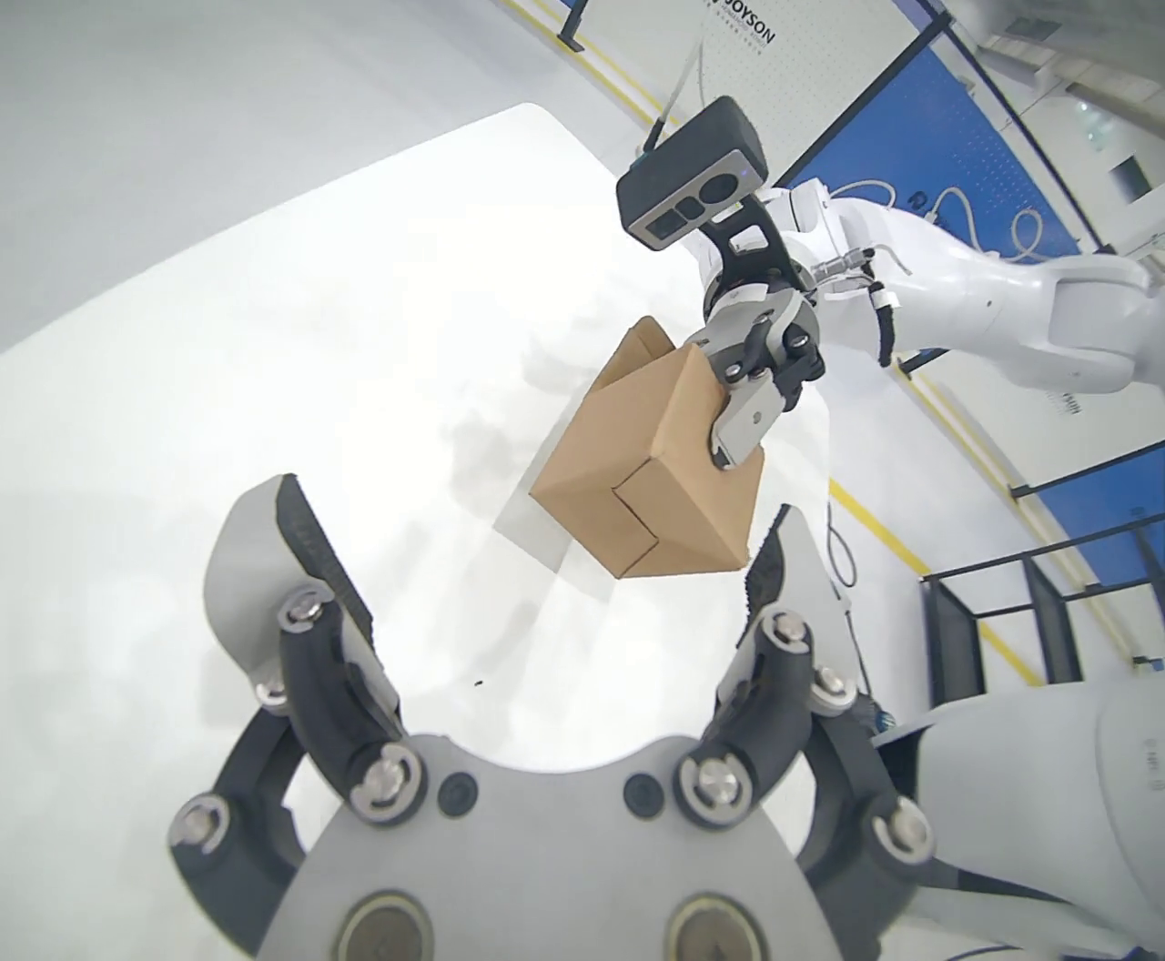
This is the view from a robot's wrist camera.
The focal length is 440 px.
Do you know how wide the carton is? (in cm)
10.5 cm

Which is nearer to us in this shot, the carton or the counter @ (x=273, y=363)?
the carton

